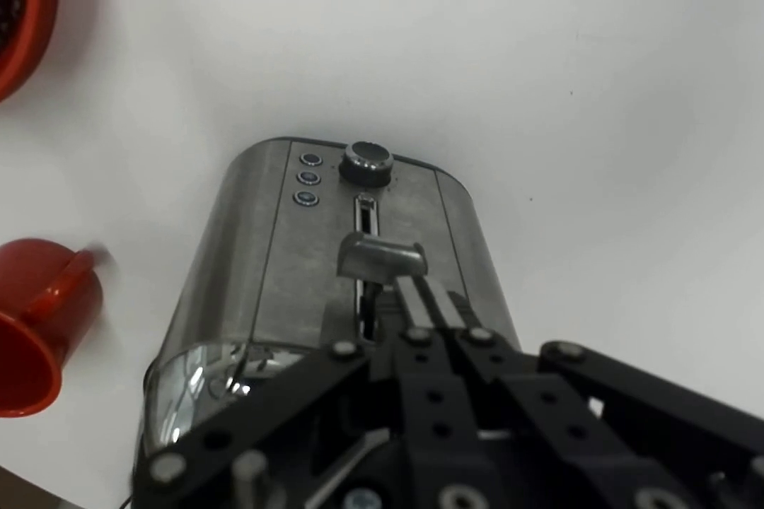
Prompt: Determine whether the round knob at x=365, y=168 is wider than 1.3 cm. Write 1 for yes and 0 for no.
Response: 1

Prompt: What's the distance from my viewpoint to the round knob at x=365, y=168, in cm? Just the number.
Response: 24.9

